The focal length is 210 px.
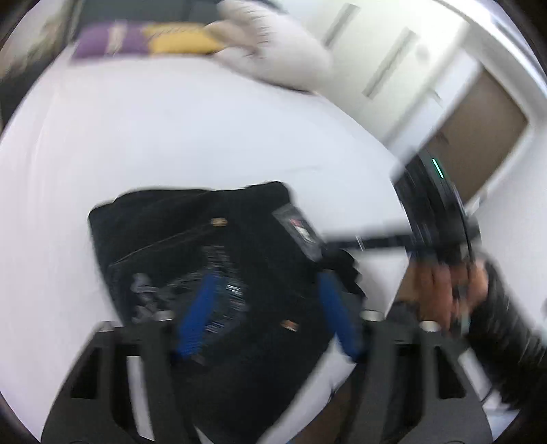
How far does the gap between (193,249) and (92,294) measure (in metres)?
0.128

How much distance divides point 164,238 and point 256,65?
102.4 cm

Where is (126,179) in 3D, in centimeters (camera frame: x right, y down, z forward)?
(-20.9, -6.3, 25.6)

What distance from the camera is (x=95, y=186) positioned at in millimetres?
223

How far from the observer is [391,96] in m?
1.955

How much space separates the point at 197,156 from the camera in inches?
13.80

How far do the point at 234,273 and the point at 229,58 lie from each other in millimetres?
1159

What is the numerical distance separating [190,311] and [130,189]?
24.9 cm

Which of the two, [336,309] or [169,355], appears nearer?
[169,355]

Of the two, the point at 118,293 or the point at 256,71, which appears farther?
the point at 256,71

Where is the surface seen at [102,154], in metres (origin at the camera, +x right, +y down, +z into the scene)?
(-0.273, -0.112, 0.256)

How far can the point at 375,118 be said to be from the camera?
2.202 meters

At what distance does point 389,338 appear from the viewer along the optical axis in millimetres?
61

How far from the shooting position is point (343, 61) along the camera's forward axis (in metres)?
1.922

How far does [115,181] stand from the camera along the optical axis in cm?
24.6

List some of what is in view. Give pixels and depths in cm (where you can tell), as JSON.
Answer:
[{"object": "clear-sleeved tag", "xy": [301, 232]}, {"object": "white bed", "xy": [170, 136], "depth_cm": 35.3}]

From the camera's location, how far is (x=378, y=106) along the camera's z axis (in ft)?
6.900

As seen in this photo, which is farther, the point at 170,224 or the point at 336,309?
the point at 170,224
